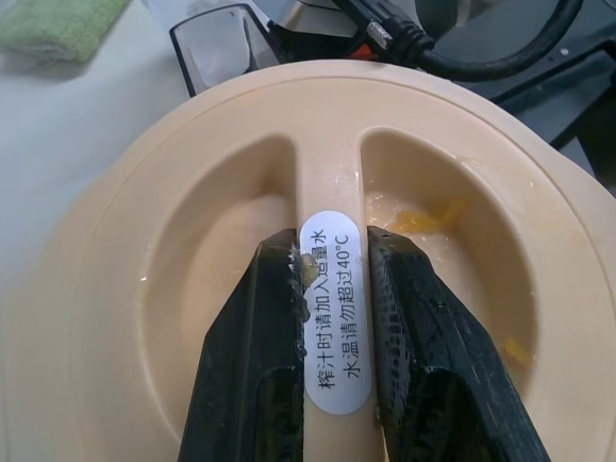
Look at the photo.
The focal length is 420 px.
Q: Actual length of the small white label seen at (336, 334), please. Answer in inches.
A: 1.7 in
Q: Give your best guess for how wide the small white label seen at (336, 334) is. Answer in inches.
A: 0.4 in
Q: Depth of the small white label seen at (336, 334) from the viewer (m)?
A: 0.083 m
